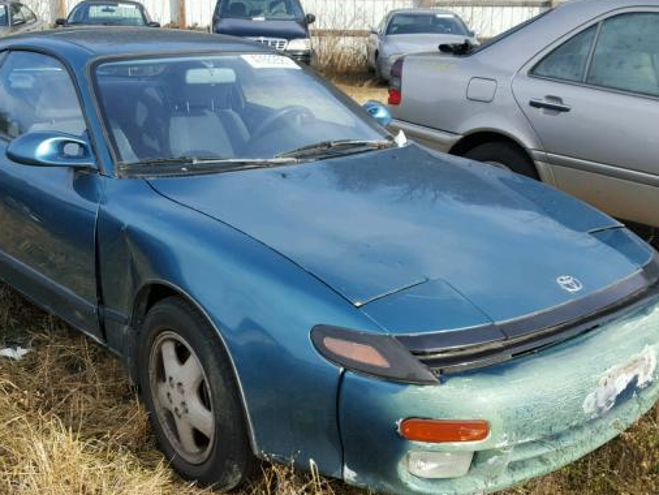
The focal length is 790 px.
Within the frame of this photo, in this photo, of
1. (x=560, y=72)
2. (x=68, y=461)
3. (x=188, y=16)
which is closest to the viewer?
(x=68, y=461)

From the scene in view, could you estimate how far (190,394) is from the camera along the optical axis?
2544mm

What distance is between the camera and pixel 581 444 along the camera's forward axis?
2266 millimetres

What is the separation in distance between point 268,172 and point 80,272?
2.70ft

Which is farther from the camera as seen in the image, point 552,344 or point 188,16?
point 188,16

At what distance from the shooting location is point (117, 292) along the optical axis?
2.82 m

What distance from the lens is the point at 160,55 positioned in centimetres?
339

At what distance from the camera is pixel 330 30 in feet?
55.3

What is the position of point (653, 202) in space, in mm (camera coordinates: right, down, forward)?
(1728, -239, 4221)

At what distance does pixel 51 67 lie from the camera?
3456 millimetres

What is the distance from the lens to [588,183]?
4.46 m

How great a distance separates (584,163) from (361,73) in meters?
12.0

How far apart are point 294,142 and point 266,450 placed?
1451 millimetres

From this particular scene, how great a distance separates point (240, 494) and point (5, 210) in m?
1.77

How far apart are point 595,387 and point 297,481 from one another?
0.91m

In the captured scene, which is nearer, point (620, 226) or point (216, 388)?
point (216, 388)

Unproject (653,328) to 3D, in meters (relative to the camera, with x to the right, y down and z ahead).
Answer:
(1.00, 0.25, 2.44)

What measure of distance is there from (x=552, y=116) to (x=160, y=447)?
3.00 meters

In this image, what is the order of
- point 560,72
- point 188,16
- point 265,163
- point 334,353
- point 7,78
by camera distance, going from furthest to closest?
point 188,16, point 560,72, point 7,78, point 265,163, point 334,353

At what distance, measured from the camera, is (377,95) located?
13268mm

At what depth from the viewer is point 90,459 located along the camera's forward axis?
268 centimetres

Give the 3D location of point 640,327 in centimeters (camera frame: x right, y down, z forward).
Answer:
(94, 24, 239)
